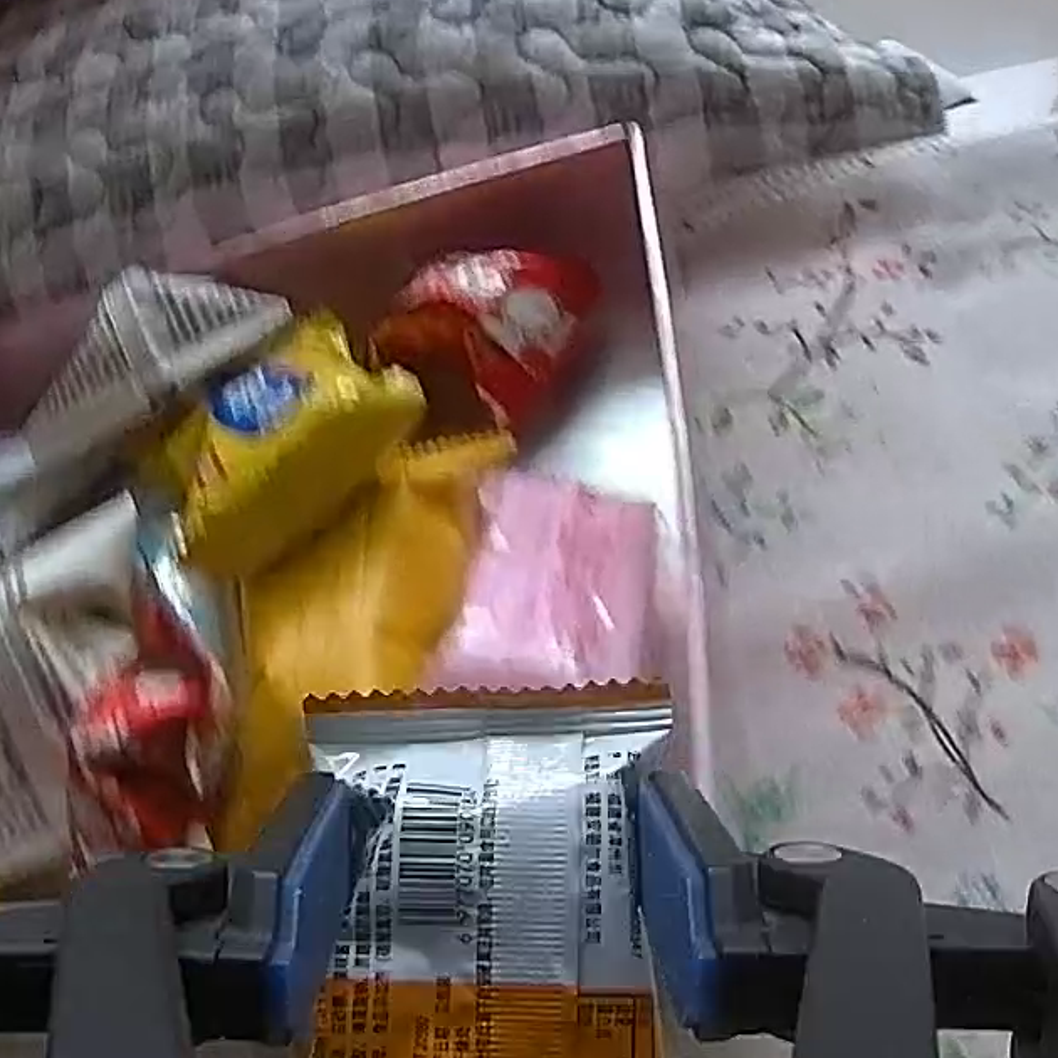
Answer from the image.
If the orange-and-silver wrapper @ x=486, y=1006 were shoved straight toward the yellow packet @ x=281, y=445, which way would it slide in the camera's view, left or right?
left
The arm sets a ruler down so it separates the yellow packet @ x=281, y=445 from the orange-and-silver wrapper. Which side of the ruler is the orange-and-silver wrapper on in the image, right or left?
right
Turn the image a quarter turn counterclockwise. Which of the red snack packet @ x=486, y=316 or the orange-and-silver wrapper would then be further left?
the red snack packet
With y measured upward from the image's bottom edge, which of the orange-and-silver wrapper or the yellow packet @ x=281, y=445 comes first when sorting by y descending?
the yellow packet
